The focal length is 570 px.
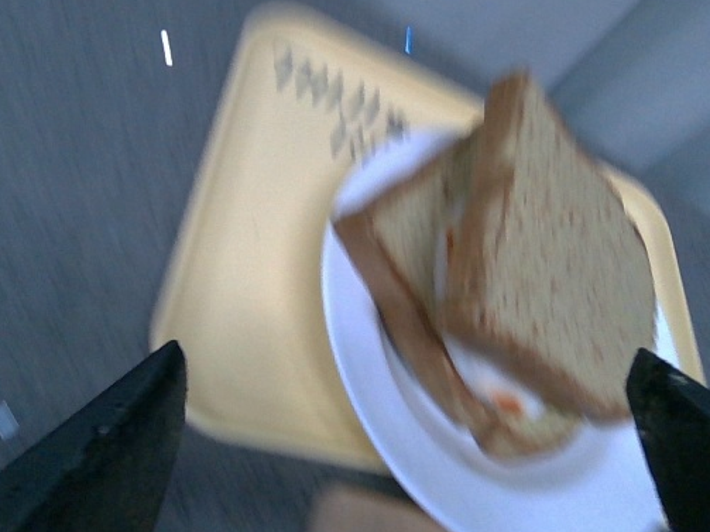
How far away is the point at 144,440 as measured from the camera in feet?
0.274

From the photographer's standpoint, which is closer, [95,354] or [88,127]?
[95,354]

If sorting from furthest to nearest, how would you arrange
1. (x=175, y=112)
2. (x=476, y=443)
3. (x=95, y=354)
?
(x=175, y=112) → (x=476, y=443) → (x=95, y=354)

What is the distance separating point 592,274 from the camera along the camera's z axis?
225 mm

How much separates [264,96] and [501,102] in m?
0.128

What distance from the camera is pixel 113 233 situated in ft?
0.732

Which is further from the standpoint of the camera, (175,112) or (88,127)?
(175,112)

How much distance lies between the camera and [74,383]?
0.192 meters

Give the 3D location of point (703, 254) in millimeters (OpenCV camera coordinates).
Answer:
(269, -9, 433)

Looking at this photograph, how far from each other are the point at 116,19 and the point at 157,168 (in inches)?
3.52

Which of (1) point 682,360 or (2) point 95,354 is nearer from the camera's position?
(2) point 95,354

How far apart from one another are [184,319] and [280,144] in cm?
10.8

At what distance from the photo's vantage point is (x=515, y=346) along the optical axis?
0.185 meters

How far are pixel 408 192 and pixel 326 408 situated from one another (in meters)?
0.094

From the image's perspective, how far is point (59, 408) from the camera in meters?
0.187

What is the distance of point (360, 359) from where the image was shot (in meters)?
0.213

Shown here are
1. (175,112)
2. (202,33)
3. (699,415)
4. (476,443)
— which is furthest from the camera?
(202,33)

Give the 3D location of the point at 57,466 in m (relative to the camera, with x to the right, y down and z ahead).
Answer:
(-0.037, 0.025, 0.070)

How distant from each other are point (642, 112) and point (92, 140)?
360mm

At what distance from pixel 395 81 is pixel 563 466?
23.2cm

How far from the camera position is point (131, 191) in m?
0.235

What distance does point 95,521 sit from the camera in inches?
2.83

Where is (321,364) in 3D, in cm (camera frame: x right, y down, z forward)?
(-1.4, 4.2, 23.8)
